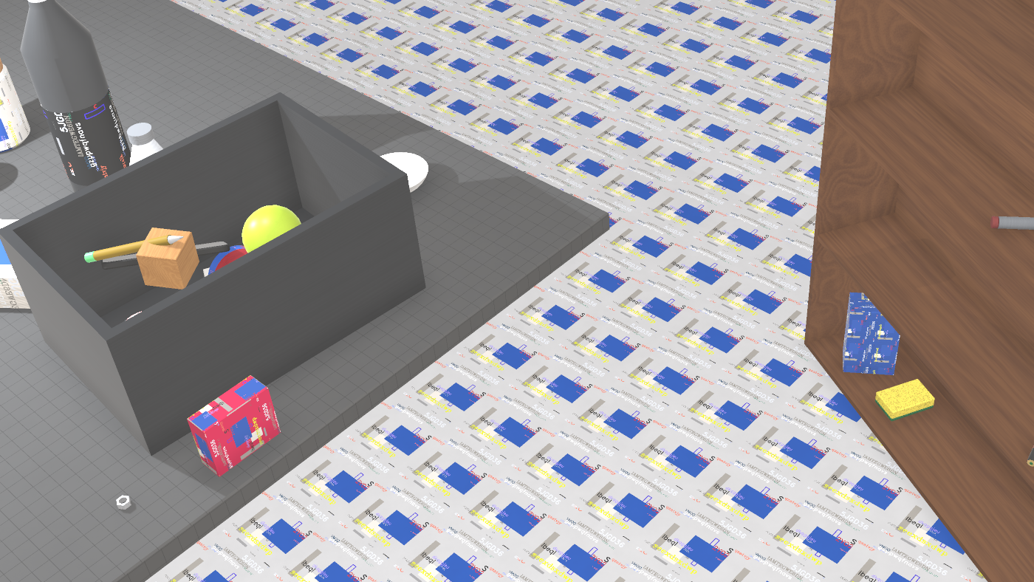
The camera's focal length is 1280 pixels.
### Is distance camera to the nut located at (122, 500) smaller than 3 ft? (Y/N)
N.

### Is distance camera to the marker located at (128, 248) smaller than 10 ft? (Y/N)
Y.

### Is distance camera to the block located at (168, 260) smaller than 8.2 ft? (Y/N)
Y.

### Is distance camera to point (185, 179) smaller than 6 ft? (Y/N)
Y.

